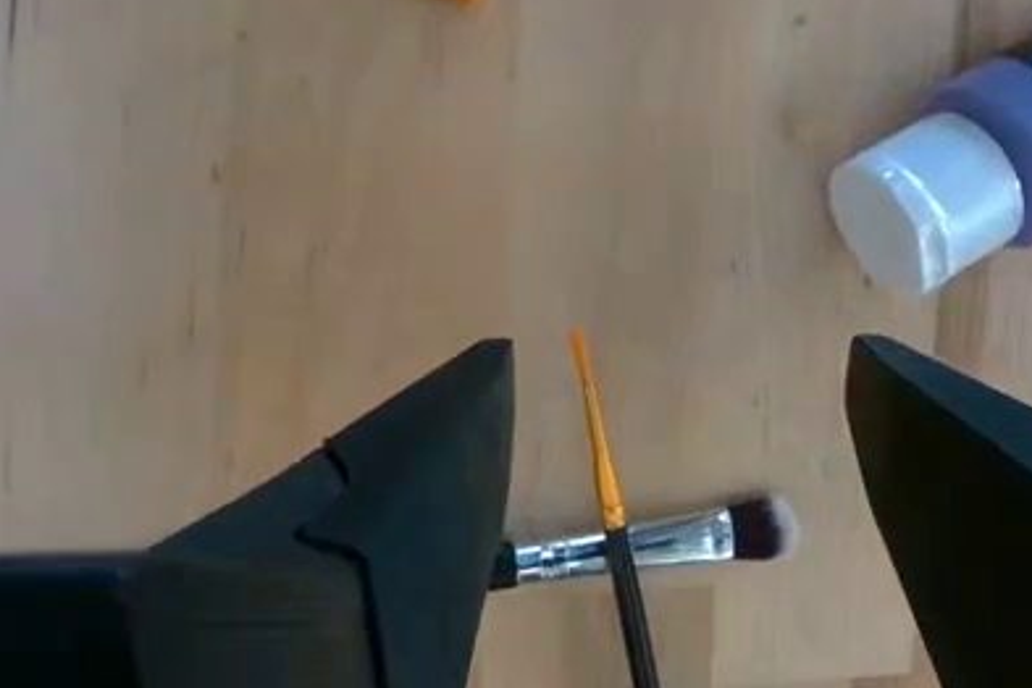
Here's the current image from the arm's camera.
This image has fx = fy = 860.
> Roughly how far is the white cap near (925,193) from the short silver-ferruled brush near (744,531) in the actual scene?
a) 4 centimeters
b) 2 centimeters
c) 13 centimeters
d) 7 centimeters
d)
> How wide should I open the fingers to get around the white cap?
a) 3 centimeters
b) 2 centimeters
a)
